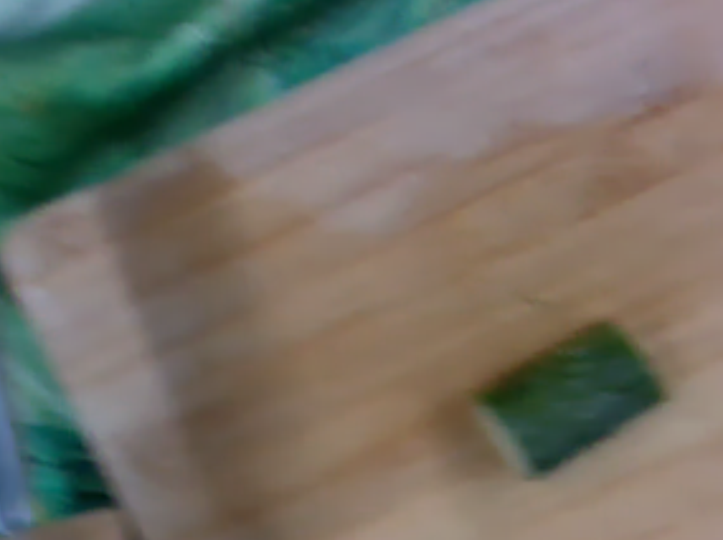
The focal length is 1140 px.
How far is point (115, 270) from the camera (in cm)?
37.7
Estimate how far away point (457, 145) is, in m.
0.376
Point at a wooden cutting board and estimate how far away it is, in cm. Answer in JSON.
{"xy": [698, 148], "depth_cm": 37.6}
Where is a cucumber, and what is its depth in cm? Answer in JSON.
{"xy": [579, 391], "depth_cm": 36.2}
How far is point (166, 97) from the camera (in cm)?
37.7
